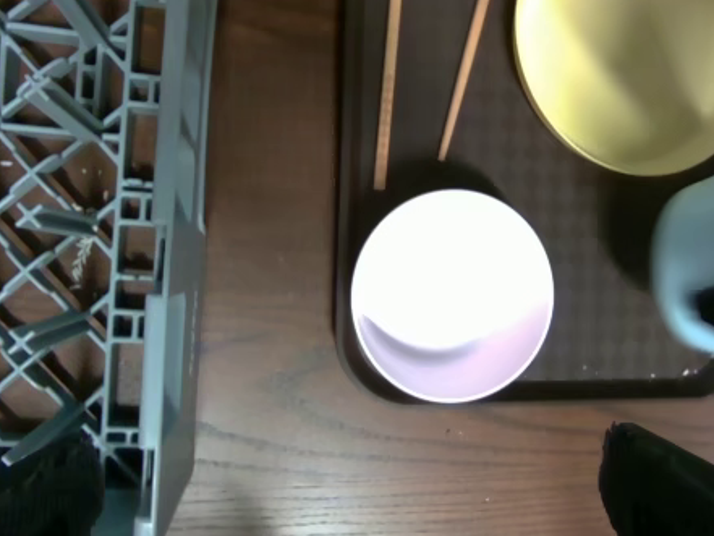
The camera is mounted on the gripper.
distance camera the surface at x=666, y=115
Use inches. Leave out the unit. 14.6
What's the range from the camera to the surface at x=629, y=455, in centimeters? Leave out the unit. 8.7
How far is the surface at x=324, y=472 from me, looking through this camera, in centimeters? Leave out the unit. 33.4
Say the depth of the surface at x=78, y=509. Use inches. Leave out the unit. 3.4
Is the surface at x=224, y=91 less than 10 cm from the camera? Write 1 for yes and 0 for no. 0
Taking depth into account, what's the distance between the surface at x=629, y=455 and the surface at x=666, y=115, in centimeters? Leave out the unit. 35.8
